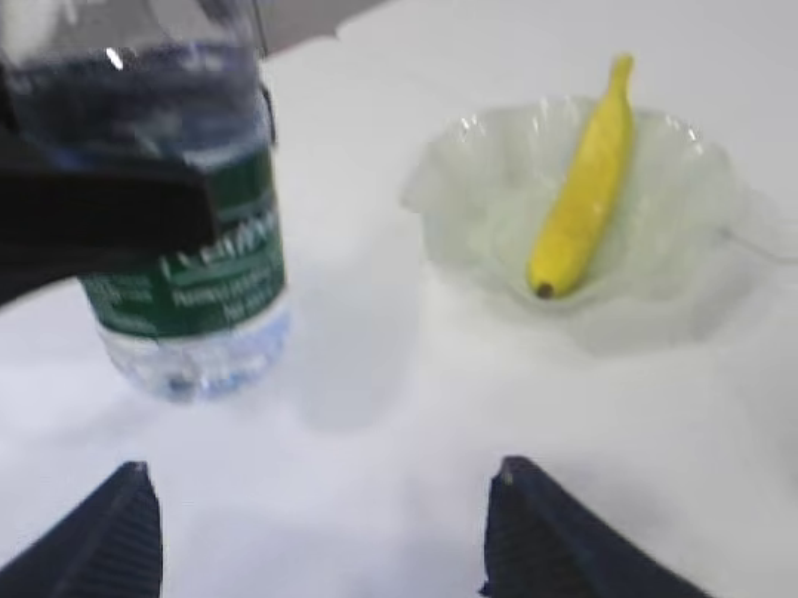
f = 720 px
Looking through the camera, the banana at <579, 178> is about 540 millimetres away.
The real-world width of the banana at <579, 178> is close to 39 millimetres.
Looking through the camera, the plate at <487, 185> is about 592 millimetres away.
